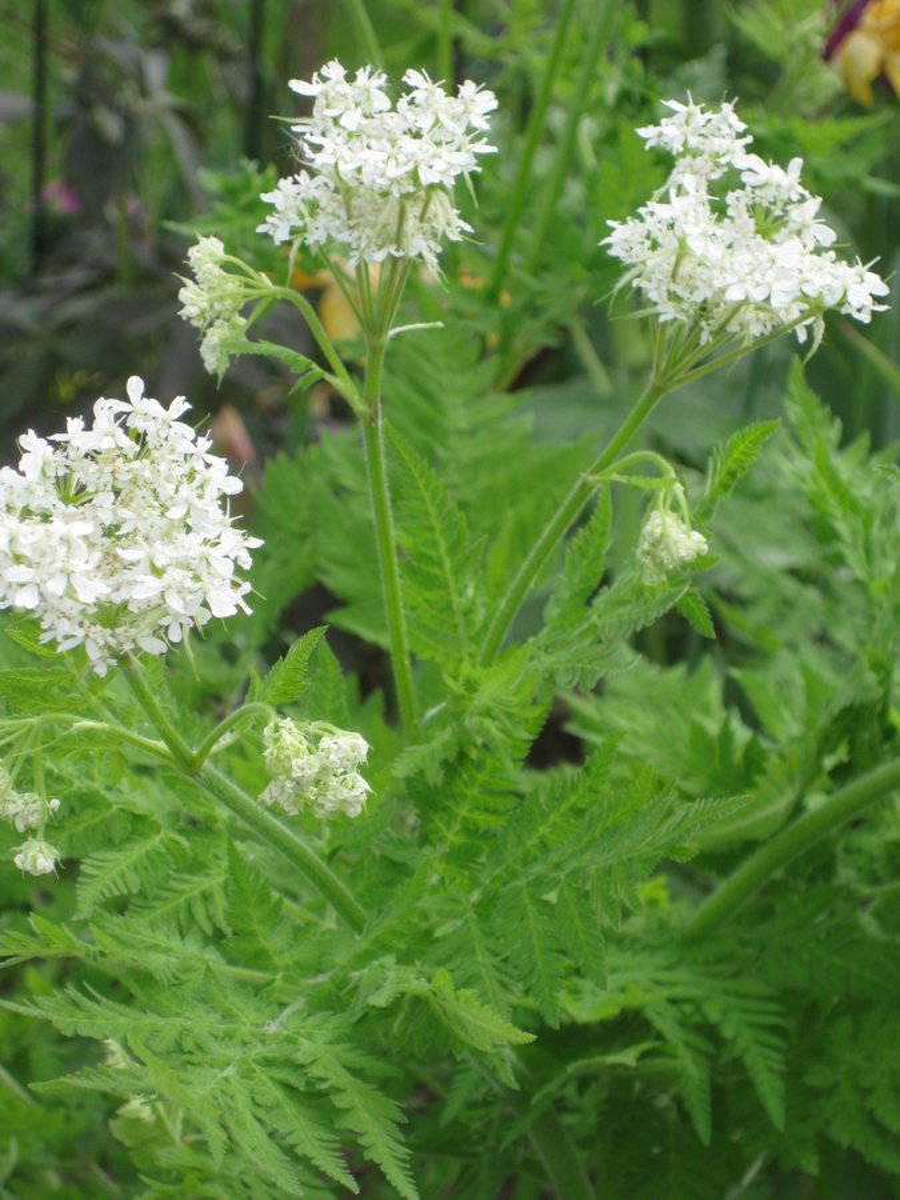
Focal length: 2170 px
<question>Would a 7 centimetres slot accommodate the flower sprig at pixel <735, 239> widthwise?
[A] Yes
[B] No</question>
<answer>A</answer>
<question>Would a 3 centimetres slot accommodate the unopened bud cluster at pixel <214, 303> widthwise?
[A] Yes
[B] No</question>
<answer>A</answer>
<question>What depth would a depth sensor at the camera report for the green plant stem at pixel <386, 536>?
[A] 41 centimetres
[B] 23 centimetres</question>
<answer>A</answer>
